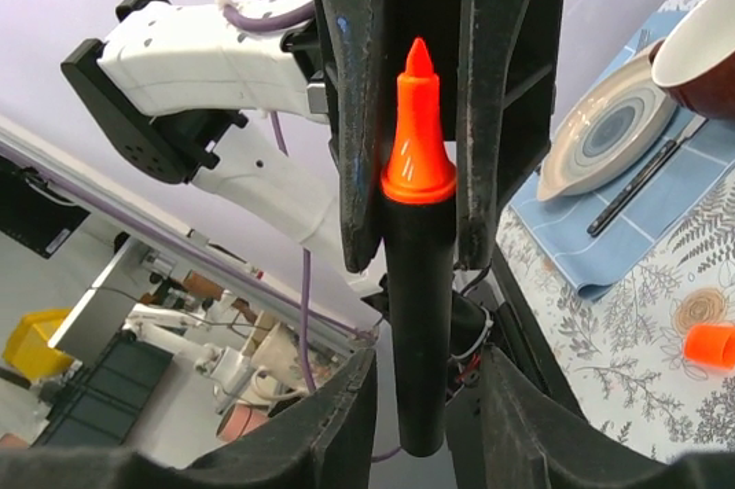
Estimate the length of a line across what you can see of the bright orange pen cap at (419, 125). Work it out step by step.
True span ≈ 2.9 cm
Edge pixels: (419, 39), (419, 203)
Span in the image = 203 − 39 = 164 px
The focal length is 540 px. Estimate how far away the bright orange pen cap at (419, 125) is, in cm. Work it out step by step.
Depth = focal length × true span ÷ span in the image = 540 × 2.9 ÷ 164 = 9.5 cm
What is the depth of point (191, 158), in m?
0.431
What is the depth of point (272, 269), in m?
0.881
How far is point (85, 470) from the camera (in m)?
0.034
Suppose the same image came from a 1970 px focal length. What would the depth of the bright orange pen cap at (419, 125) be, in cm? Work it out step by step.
Depth = focal length × true span ÷ span in the image = 1970 × 2.9 ÷ 164 = 34.8 cm
